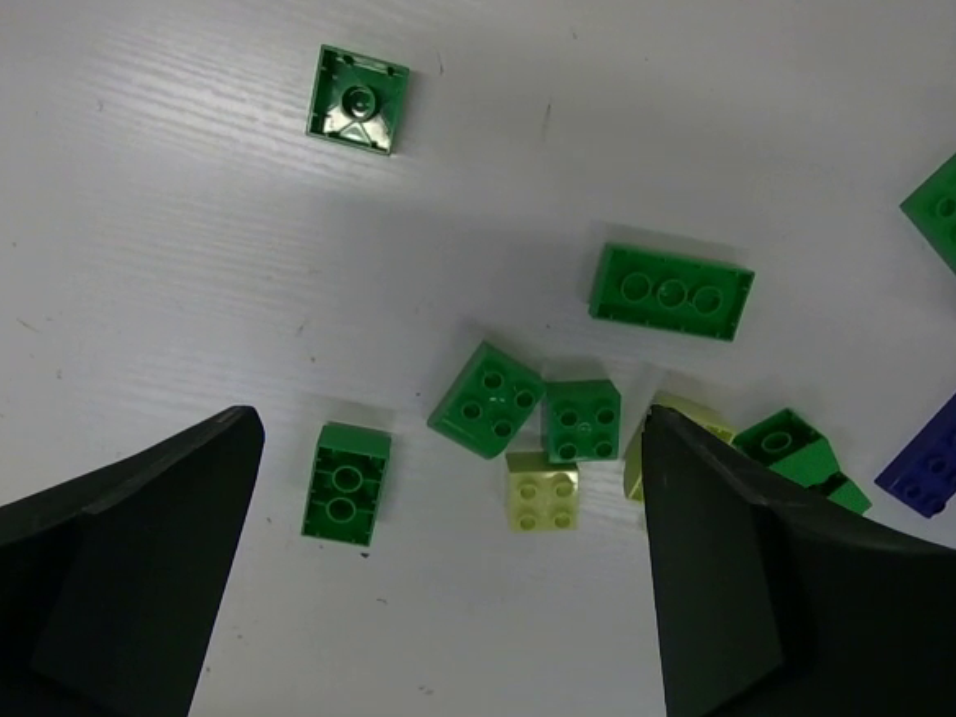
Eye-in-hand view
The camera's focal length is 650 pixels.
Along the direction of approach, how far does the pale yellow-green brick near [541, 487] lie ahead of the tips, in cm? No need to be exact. 5 centimetres.
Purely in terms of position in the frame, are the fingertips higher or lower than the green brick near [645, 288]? Lower.
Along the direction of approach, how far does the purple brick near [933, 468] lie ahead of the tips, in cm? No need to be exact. 7 centimetres.
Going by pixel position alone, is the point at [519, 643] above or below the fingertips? Below.
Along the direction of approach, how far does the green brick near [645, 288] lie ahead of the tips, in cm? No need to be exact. 11 centimetres.
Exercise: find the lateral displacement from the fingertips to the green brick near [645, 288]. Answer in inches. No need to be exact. Right by 3 inches.
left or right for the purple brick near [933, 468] Right.
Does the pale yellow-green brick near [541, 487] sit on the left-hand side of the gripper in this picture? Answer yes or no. No.
